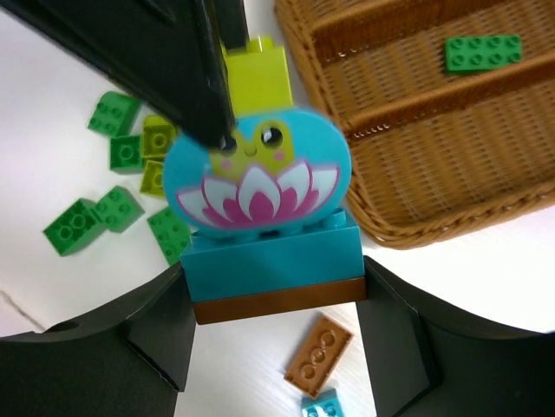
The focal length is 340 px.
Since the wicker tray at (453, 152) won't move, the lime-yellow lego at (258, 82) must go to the right in the image to meet it.
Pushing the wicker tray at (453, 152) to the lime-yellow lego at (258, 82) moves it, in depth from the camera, closer
